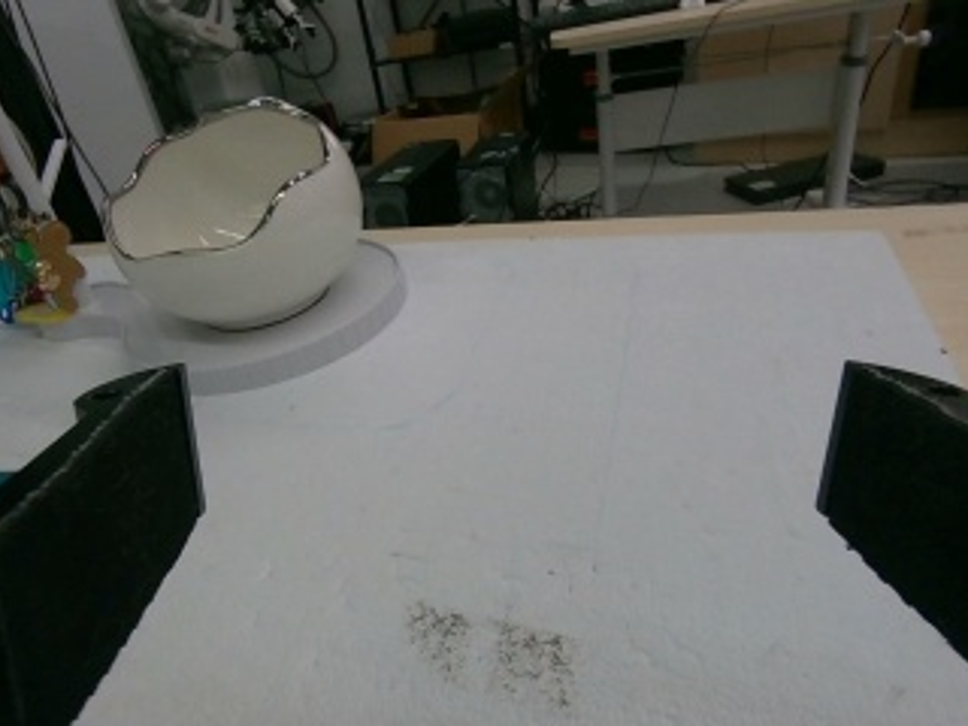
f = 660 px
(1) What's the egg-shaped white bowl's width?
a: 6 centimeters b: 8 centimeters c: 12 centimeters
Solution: c: 12 centimeters
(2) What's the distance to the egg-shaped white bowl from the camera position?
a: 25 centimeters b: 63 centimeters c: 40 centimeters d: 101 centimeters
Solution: c: 40 centimeters
